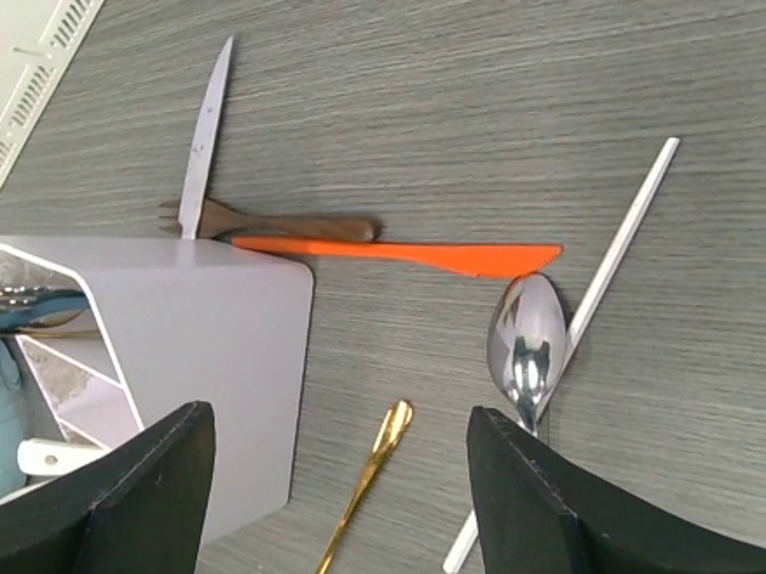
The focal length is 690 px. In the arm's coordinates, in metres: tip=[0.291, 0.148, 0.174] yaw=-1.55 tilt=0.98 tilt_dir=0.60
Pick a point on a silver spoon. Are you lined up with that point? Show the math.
Silver spoon: at (527, 341)
Spot straight below the gripper: (595, 347)
Gap right in the picture ≈ -0.024 m
Gap up in the picture ≈ 0.001 m
Picture right, in the arm's axes = (cos(yaw), sin(yaw)) = (cos(-1.55), sin(-1.55)) = (0.021, -1.000)
Picture up, in the arm's axes = (-sin(yaw), cos(yaw)) = (1.000, 0.021)
Move = gap right × picture right + gap up × picture up = -0.024 × (0.021, -1.000) + 0.001 × (1.000, 0.021) = (0.000, 0.024) m
Goal = tip + move = (0.291, 0.148) + (0.000, 0.024) = (0.291, 0.172) m
Length of the move = √(0.000² + 0.024²) = 0.024 m
Lined up (within 0.02 m)? 0.024 ≥ 0.02, so no
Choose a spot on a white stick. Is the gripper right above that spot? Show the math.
White stick: at (651, 184)
Spot straight below the gripper: (595, 347)
Gap right in the picture ≈ 0.019 m
Gap up in the picture ≈ 0.063 m
Picture right, in the arm's axes = (cos(yaw), sin(yaw)) = (cos(-1.55), sin(-1.55)) = (0.021, -1.000)
Picture up, in the arm's axes = (-sin(yaw), cos(yaw)) = (1.000, 0.021)
Move = gap right × picture right + gap up × picture up = 0.019 × (0.021, -1.000) + 0.063 × (1.000, 0.021) = (0.063, -0.018) m
Goal = tip + move = (0.291, 0.148) + (0.063, -0.018) = (0.354, 0.130) m
Length of the move = √(0.063² + (-0.018)²) = 0.066 m
Lined up (within 0.02 m)? 0.066 ≥ 0.02, so no
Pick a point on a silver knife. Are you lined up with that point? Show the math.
Silver knife: at (201, 150)
Spot straight below the gripper: (595, 347)
Gap right in the picture ≈ -0.228 m
Gap up in the picture ≈ 0.096 m
Picture right, in the arm's axes = (cos(yaw), sin(yaw)) = (cos(-1.55), sin(-1.55)) = (0.021, -1.000)
Picture up, in the arm's axes = (-sin(yaw), cos(yaw)) = (1.000, 0.021)
Move = gap right × picture right + gap up × picture up = -0.228 × (0.021, -1.000) + 0.096 × (1.000, 0.021) = (0.091, 0.230) m
Goal = tip + move = (0.291, 0.148) + (0.091, 0.230) = (0.382, 0.378) m
Length of the move = √(0.091² + 0.230²) = 0.247 m
Lined up (within 0.02 m)? 0.247 ≥ 0.02, so no
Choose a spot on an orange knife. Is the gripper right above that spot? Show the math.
Orange knife: at (470, 259)
Spot straight below the gripper: (595, 347)
Gap right in the picture ≈ -0.055 m
Gap up in the picture ≈ 0.035 m
Picture right, in the arm's axes = (cos(yaw), sin(yaw)) = (cos(-1.55), sin(-1.55)) = (0.021, -1.000)
Picture up, in the arm's axes = (-sin(yaw), cos(yaw)) = (1.000, 0.021)
Move = gap right × picture right + gap up × picture up = -0.055 × (0.021, -1.000) + 0.035 × (1.000, 0.021) = (0.034, 0.056) m
Goal = tip + move = (0.291, 0.148) + (0.034, 0.056) = (0.325, 0.204) m
Length of the move = √(0.034² + 0.056²) = 0.066 m
Lined up (within 0.02 m)? 0.066 ≥ 0.02, so no
